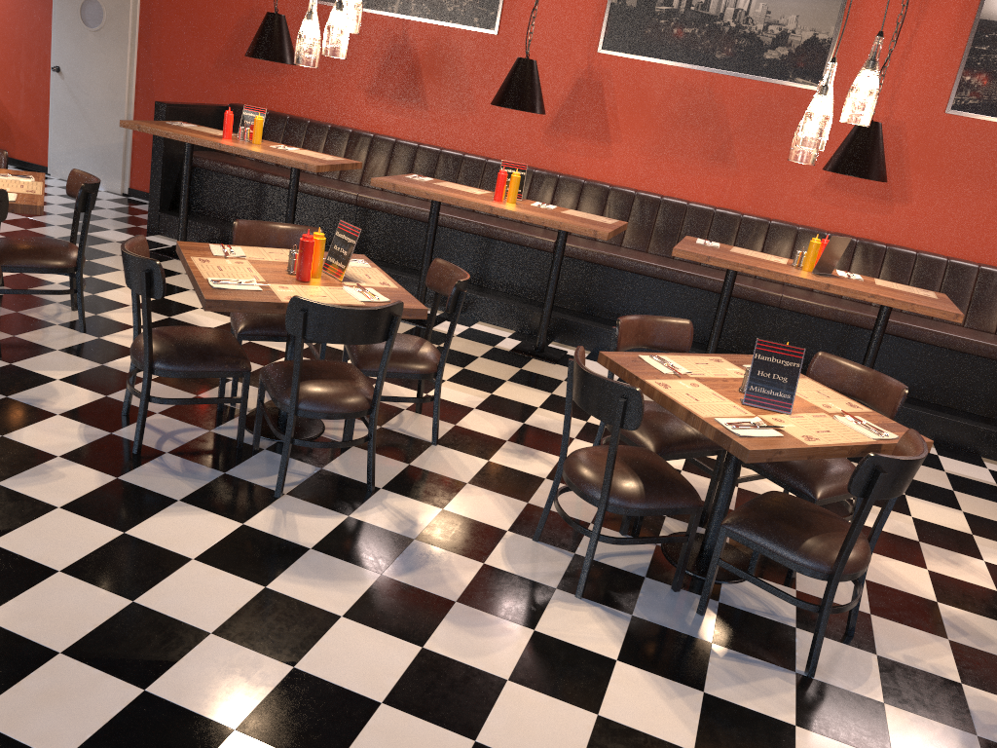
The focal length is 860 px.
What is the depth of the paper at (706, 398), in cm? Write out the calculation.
Edge pixels: (646, 381), (753, 416)
Physical size ≈ 43.7 cm
Size in pixels = sqrt((753 - 646)^2 + (416 - 381)^2) = 113 px
Distance from the camera = focal length * physical size / size in pixels = 860 * 43.7 / 113 = 332.6 cm
